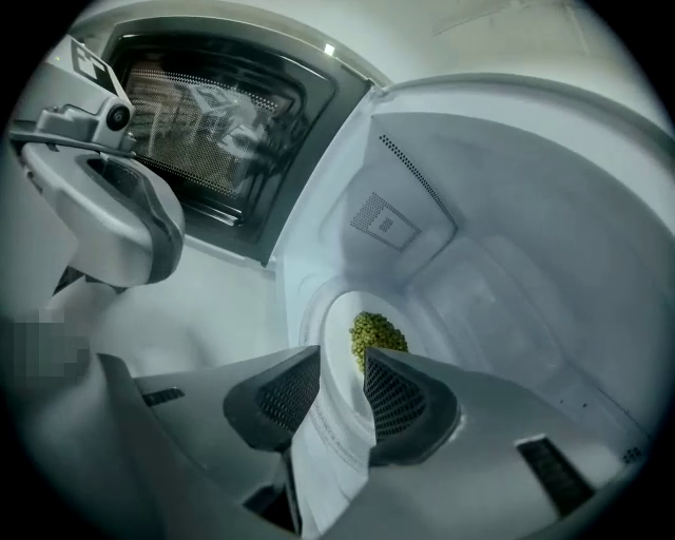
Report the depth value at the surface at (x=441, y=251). 274mm
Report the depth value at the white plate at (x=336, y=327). 139mm
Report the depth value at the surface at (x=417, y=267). 299mm
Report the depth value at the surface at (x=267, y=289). 199mm
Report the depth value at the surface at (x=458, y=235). 246mm
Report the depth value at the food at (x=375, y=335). 154mm
